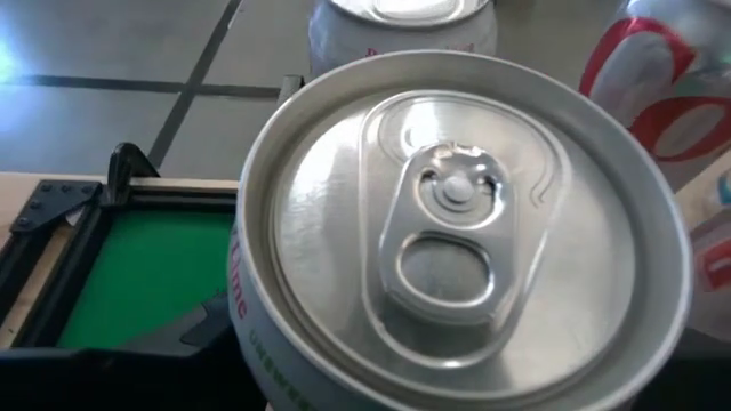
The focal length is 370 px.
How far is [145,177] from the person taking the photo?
0.414 meters

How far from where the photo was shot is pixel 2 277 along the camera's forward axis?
0.333 metres

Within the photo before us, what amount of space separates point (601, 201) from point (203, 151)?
173.5 cm

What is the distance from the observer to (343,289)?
0.209 ft

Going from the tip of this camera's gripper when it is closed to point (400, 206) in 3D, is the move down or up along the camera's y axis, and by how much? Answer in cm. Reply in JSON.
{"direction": "up", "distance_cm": 2.0}

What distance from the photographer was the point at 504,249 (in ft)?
0.215

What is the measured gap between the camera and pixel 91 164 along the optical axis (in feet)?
5.185

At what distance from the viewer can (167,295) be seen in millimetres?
343

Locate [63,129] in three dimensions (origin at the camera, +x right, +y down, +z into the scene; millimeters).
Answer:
(-1419, -370, 1700)

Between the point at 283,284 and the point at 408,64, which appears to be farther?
the point at 408,64

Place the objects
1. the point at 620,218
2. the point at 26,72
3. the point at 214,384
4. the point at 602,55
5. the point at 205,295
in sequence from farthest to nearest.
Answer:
the point at 26,72 → the point at 205,295 → the point at 602,55 → the point at 620,218 → the point at 214,384

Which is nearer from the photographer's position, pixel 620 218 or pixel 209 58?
pixel 620 218

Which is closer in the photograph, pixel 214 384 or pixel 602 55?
pixel 214 384

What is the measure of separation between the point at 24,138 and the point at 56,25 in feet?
3.062

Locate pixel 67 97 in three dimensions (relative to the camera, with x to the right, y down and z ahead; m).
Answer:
(-1.499, -0.556, 1.822)

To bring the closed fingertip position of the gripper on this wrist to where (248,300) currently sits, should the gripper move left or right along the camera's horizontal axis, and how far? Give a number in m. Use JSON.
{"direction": "left", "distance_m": 0.030}

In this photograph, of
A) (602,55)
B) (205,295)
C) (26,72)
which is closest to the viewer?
(602,55)

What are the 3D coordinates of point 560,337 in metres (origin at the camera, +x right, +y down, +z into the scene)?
(0.032, 0.021, 0.061)

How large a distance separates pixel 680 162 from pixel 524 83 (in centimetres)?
9.5

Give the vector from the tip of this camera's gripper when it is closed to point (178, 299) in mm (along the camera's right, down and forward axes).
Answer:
(-186, 65, 232)

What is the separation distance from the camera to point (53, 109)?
177.7 cm

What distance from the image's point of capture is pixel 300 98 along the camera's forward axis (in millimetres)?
80

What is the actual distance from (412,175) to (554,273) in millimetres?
32

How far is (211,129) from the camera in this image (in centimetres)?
169.1

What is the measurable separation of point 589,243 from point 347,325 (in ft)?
0.162

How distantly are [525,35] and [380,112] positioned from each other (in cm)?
244.5

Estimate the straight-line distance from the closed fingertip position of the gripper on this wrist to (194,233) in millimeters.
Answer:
323
